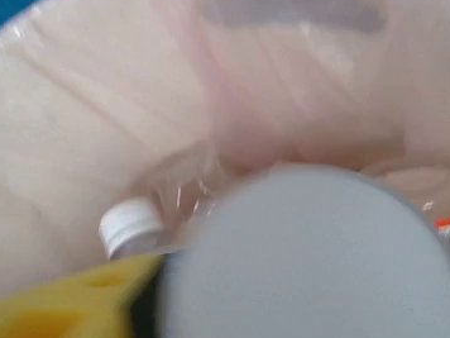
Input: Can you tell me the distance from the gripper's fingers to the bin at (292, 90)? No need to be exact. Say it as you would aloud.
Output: nineteen centimetres
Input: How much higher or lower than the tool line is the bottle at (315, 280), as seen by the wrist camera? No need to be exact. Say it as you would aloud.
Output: up two centimetres
